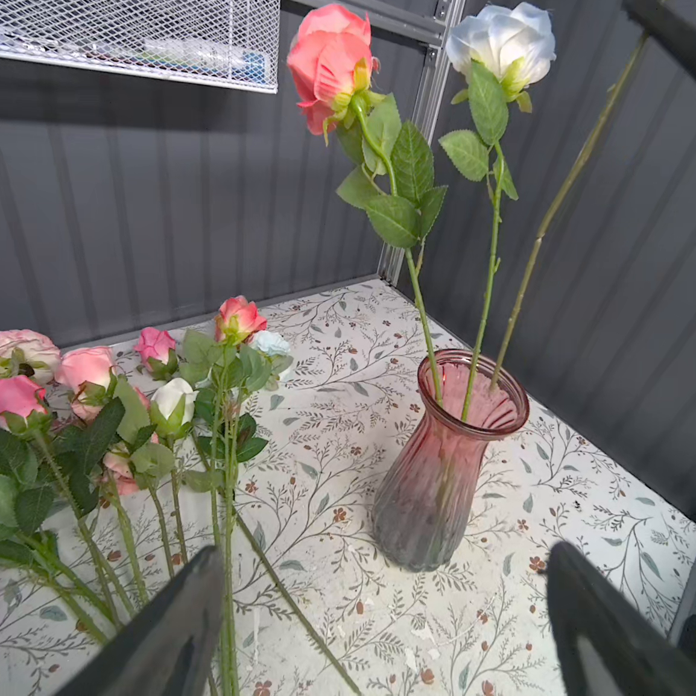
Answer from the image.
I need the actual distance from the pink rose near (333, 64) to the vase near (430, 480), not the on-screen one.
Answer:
33.0 cm
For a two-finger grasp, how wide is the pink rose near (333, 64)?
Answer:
6.2 cm
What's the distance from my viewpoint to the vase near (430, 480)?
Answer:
37.2 cm
